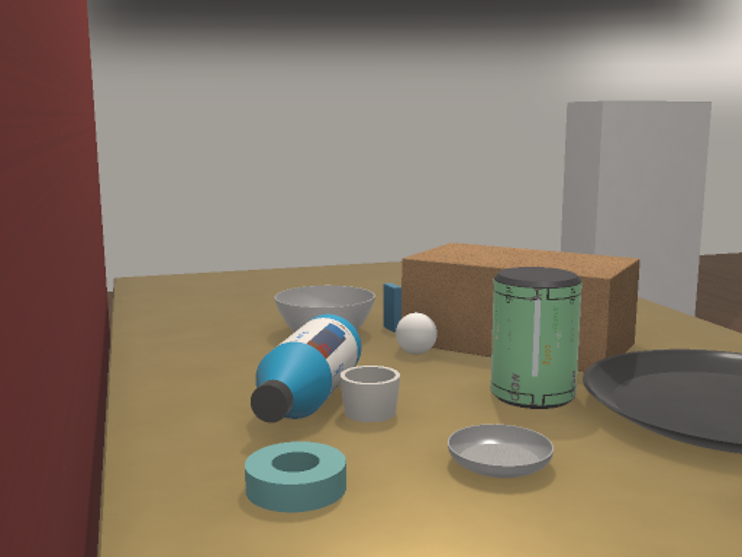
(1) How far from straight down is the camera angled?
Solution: 79 degrees.
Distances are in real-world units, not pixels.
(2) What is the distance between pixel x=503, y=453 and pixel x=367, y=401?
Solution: 120 mm.
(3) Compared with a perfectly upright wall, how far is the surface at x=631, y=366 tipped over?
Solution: 57 degrees.
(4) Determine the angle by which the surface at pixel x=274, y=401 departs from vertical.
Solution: 0 degrees.
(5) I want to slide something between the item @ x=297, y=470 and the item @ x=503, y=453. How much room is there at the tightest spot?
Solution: 76 mm.
